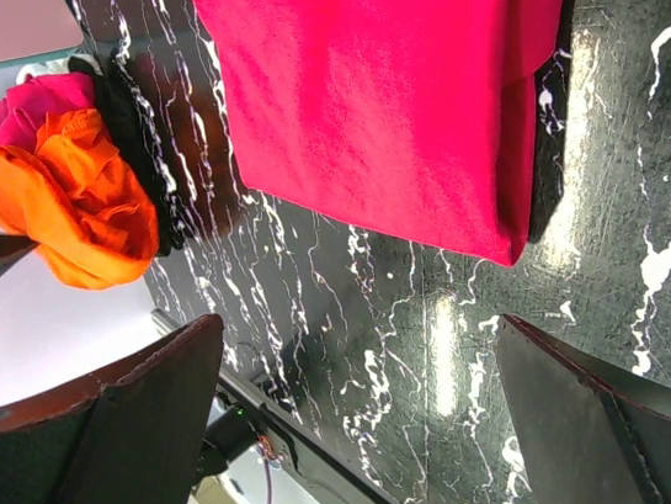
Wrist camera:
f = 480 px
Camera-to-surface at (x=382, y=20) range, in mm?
Roughly 202mm.
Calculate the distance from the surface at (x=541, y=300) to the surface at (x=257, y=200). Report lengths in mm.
Roughly 256mm.
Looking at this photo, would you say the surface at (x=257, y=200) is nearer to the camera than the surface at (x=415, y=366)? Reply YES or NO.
NO.
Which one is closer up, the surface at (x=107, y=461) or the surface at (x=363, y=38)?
The surface at (x=107, y=461).
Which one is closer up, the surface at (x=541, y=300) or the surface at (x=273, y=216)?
The surface at (x=541, y=300).
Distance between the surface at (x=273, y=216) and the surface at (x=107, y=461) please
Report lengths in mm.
Roughly 335mm.
